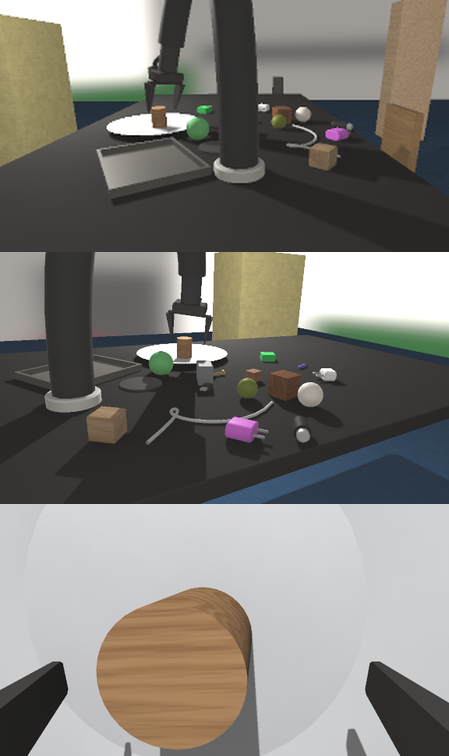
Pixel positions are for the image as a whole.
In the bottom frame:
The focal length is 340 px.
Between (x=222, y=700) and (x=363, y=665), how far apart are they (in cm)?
7.8

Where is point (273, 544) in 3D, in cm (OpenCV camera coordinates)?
(2.0, -3.5, 13.9)

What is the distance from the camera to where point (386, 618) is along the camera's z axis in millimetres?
138

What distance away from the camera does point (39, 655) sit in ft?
0.53

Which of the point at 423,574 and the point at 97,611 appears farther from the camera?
the point at 97,611

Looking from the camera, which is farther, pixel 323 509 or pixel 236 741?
pixel 236 741

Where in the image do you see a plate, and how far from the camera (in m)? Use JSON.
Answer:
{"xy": [288, 588], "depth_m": 0.142}

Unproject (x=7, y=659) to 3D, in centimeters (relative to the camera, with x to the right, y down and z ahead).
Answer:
(-10.1, 1.4, 15.8)

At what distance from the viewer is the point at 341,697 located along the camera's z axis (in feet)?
0.49

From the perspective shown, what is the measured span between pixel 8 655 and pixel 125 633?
3.87 inches

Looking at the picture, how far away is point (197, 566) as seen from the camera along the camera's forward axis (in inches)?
5.68

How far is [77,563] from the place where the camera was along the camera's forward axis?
149 mm

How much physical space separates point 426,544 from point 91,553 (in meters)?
0.14

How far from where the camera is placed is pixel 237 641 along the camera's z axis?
9.2 centimetres

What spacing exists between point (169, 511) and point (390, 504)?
8.6 centimetres

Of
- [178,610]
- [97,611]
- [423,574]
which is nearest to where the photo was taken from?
[178,610]

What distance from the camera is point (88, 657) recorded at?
0.16 m

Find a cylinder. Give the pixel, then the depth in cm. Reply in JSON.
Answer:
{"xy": [177, 669], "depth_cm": 9.4}

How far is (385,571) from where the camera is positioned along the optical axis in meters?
0.14
